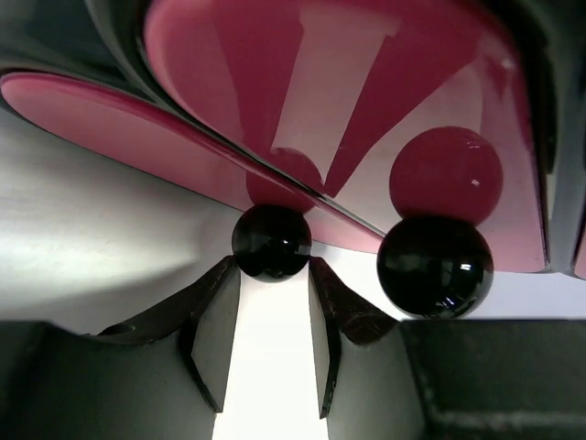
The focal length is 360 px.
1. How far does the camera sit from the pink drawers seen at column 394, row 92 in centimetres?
5.4 cm.
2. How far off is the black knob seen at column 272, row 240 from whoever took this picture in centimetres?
13.0 cm.
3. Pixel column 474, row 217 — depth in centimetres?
9.5 cm.
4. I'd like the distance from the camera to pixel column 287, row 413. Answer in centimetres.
21.4 cm.
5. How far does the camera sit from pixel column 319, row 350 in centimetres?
10.4 cm.
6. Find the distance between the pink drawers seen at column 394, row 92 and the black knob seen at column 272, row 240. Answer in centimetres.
8.3 cm.
